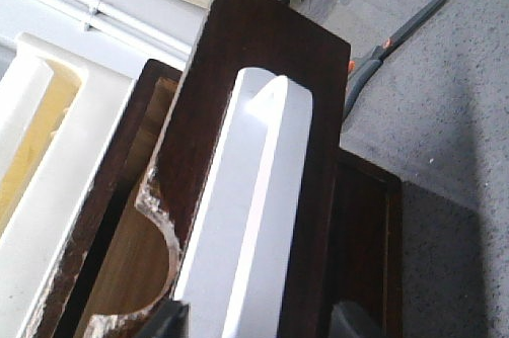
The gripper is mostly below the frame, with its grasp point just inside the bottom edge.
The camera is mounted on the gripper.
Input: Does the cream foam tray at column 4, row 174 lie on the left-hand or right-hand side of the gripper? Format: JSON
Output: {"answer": "left"}
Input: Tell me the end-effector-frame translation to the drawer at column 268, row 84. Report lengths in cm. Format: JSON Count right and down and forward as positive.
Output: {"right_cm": 0.6, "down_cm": -4.3, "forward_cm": 10.4}
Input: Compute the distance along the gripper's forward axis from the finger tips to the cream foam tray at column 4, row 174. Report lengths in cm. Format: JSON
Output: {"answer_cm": 15.2}
